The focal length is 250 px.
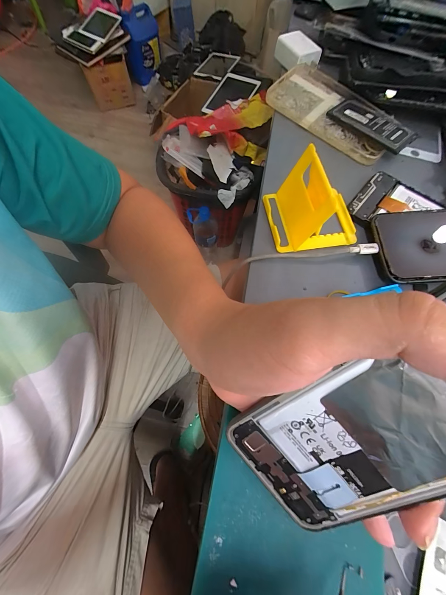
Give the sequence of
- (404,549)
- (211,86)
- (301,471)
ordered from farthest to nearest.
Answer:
(211,86) > (404,549) > (301,471)

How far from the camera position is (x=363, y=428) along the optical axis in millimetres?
115

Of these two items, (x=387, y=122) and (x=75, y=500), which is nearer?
(x=387, y=122)

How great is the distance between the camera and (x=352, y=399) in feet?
0.378

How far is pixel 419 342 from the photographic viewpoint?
0.231 feet

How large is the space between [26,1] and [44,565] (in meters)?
2.774

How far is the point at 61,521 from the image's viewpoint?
329 mm

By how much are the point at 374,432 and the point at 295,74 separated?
1.326 feet

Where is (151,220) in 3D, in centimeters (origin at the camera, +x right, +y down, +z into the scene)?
(-7.3, -8.0, 25.3)

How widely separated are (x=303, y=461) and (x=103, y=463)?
0.358m

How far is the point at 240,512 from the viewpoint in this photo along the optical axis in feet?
0.496

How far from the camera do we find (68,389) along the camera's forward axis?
28.8 centimetres

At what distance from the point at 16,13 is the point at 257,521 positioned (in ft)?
9.342

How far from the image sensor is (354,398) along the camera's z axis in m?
0.115

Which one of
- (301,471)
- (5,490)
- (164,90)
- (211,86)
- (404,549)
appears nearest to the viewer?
(301,471)

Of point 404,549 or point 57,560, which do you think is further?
point 57,560

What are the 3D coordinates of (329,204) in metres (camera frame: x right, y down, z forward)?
(0.084, -0.073, 0.193)

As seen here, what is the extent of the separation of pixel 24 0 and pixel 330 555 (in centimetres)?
284.0

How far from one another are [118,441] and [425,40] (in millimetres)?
710

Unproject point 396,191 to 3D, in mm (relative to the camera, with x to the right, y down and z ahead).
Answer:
(180, -110, 255)

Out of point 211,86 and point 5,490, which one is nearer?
point 5,490

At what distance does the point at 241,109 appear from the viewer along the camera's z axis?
0.772m

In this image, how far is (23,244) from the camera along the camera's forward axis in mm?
222
